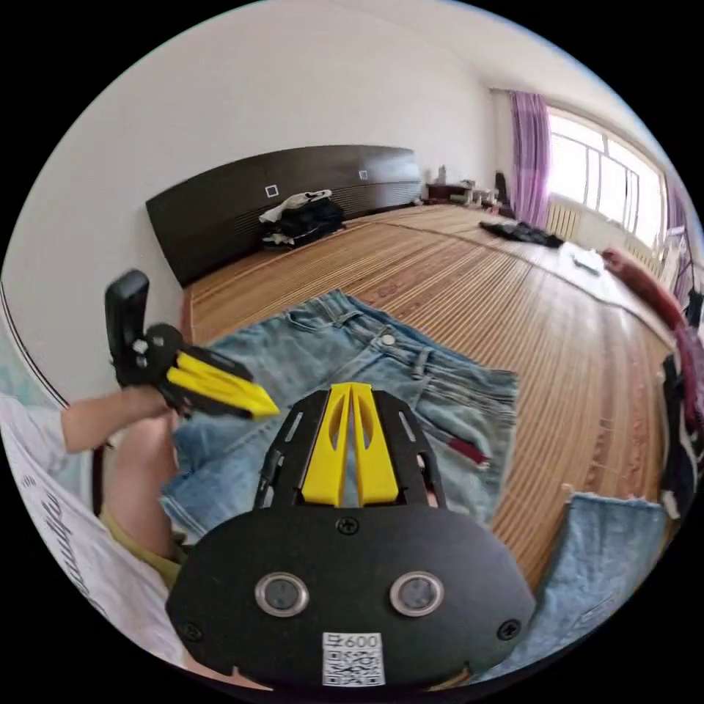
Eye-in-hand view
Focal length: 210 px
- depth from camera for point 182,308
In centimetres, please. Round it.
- 108 cm.
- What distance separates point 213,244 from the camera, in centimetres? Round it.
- 162 cm.
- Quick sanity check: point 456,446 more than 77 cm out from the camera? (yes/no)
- No.
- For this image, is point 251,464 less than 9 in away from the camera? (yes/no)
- No.
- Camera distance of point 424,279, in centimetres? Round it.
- 75 cm.
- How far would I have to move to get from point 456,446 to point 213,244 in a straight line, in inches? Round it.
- 95 in.
